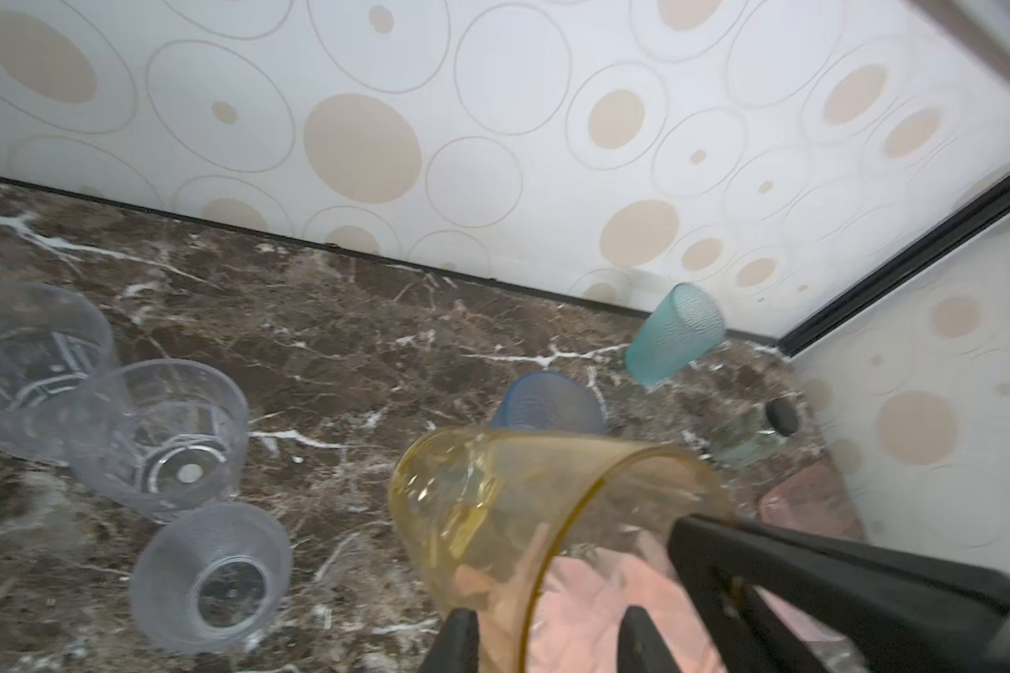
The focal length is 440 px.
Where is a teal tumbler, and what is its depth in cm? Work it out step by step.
Location: (683, 330)
Edges: (654, 311), (689, 361)
Size in pixels = √((689 - 654)² + (361 - 311)²) = 61 px
Actual size ≈ 7.1 cm
Distance from the camera = focal length × actual size / size in pixels = 440 × 7.1 / 61 = 51.2 cm
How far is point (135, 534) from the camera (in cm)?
30.0
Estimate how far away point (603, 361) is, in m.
0.577
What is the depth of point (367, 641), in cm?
32.6
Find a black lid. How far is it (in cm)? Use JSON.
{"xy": [779, 410], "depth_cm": 51.0}
